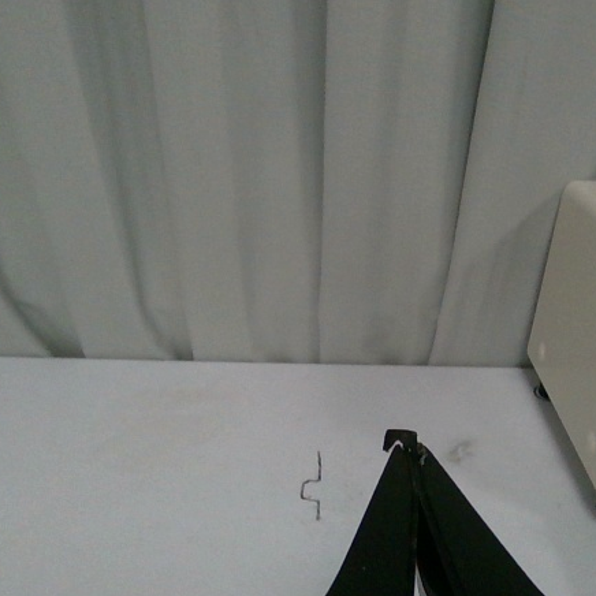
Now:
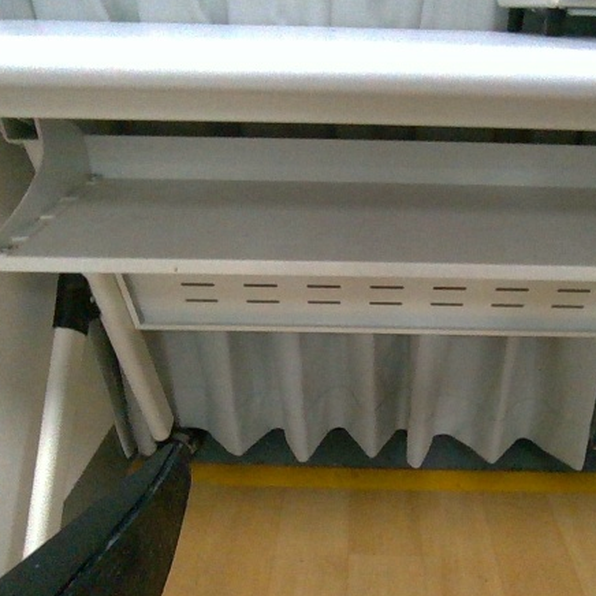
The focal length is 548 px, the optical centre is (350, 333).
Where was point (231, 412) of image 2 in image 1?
hidden
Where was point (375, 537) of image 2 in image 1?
hidden
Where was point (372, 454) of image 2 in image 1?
hidden
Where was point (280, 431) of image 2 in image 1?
hidden
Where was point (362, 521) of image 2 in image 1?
hidden
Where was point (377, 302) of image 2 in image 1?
hidden
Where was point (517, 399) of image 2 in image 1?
hidden
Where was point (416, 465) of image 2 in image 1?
hidden
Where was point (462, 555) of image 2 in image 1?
hidden
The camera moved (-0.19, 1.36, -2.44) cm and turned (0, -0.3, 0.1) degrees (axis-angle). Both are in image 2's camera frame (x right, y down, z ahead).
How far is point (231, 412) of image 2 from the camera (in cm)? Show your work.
Same point in image 1: hidden, so can't triangulate
Depth ≈ 94.4 cm
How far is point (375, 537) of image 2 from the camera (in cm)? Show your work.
Same point in image 1: hidden, so can't triangulate
Depth ≈ 84.0 cm
